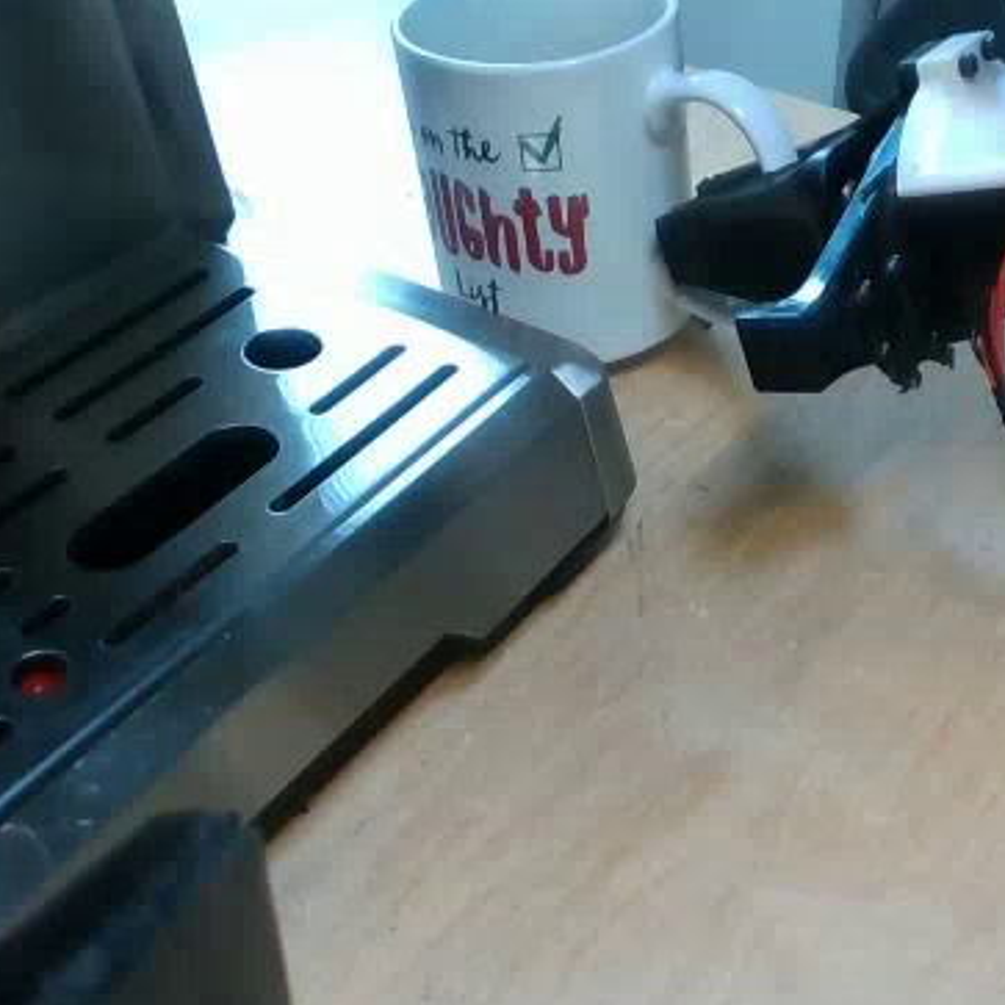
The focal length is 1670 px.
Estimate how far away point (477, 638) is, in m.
0.396
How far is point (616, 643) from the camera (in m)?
0.419
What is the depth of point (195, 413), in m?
0.388
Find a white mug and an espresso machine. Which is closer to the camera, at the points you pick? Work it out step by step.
White mug: at (549, 89), depth ≈ 44.0 cm
Espresso machine: at (161, 505), depth ≈ 37.2 cm
Comparison: 37.2 < 44.0
Answer: espresso machine
